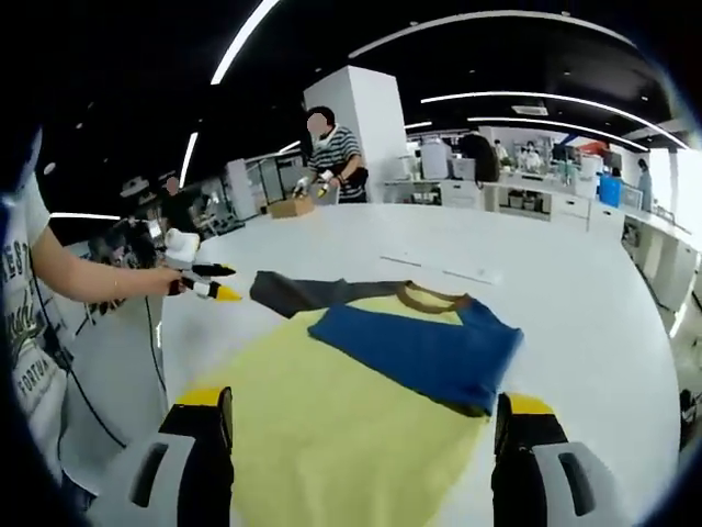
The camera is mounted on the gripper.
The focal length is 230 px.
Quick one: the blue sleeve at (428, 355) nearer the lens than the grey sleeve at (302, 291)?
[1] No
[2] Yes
[2] Yes
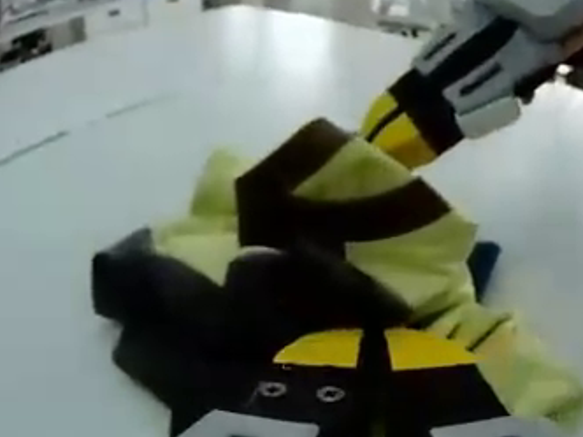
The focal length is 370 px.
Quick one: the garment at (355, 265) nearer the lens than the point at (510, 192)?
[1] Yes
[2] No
[1] Yes
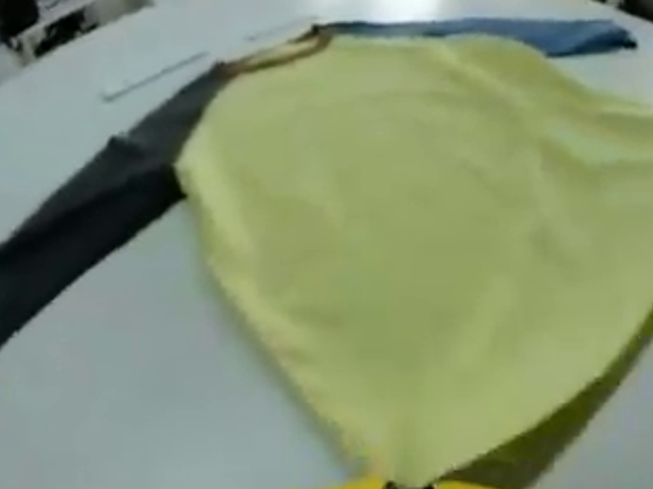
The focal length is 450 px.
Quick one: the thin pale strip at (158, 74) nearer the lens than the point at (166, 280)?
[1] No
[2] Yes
[1] No
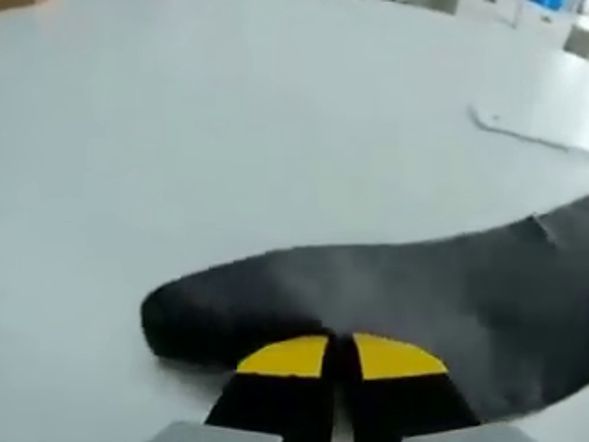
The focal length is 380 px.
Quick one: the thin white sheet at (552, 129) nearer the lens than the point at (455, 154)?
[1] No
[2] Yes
[1] No
